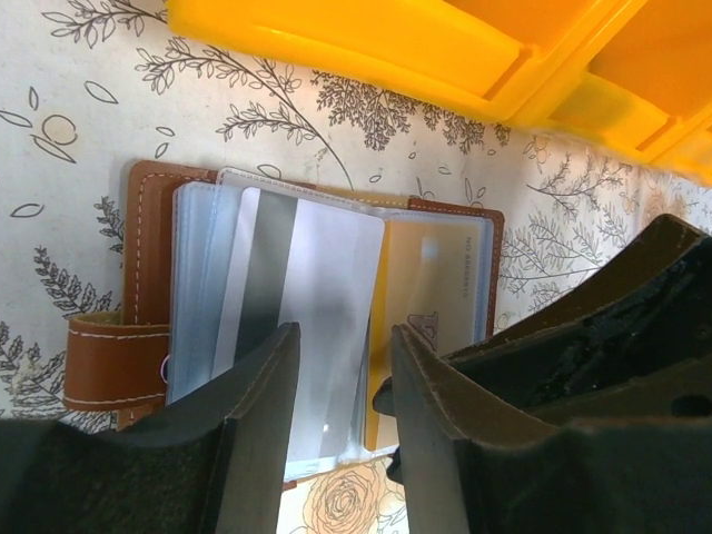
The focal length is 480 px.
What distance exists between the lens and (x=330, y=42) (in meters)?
0.124

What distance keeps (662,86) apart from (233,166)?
21.5 cm

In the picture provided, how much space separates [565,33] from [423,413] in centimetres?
12.7

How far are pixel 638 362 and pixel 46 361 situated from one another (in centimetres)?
18.4

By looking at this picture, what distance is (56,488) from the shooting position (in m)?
0.033

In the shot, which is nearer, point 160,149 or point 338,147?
point 160,149

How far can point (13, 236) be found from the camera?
11.4 cm

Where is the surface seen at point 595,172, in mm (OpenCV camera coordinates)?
(140, -55, 280)

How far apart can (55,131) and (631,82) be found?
258mm

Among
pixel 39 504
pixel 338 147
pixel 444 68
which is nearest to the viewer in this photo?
pixel 39 504

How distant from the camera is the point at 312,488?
6.88 inches

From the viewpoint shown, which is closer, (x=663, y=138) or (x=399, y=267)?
(x=399, y=267)

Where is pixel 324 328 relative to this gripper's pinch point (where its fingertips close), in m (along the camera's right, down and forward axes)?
(-0.007, 0.000, 0.007)

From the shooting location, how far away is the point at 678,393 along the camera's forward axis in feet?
0.409

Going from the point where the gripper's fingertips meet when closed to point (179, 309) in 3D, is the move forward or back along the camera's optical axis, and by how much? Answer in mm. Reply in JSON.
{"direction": "back", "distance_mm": 21}

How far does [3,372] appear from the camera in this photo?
11.5 centimetres

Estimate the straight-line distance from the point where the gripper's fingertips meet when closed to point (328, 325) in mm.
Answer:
10

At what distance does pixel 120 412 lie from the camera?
12.4 centimetres

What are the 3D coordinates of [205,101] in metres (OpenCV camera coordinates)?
(-0.044, -0.048, 0.139)

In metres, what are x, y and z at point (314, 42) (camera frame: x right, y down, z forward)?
(-0.011, -0.057, 0.121)

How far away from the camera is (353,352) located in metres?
0.165

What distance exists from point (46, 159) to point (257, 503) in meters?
0.096

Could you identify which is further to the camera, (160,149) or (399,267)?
(399,267)

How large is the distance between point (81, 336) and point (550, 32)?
0.160m

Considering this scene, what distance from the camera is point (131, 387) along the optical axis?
0.122m

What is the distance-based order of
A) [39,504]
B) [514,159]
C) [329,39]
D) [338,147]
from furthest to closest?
[514,159] → [338,147] → [329,39] → [39,504]

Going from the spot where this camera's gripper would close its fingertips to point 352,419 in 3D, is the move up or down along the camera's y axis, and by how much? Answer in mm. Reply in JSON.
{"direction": "down", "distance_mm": 34}
